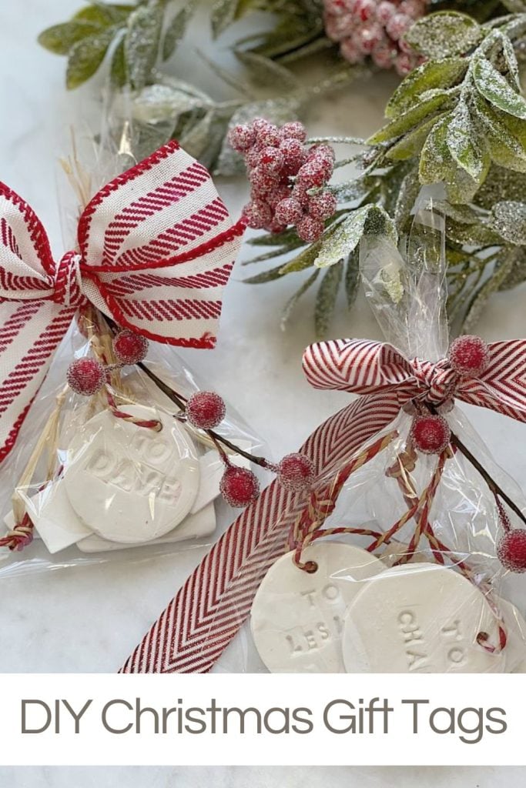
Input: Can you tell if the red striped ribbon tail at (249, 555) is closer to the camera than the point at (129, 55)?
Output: Yep
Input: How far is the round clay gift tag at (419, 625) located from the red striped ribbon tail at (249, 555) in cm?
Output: 6.9 cm
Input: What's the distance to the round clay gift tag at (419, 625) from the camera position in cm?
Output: 49.3 cm
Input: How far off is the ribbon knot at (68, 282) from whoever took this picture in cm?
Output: 53.1 cm
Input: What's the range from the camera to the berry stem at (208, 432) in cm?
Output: 52.9 cm
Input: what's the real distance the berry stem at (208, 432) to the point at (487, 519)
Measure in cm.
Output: 10.4 cm
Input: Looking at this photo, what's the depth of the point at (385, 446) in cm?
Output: 50.8 cm
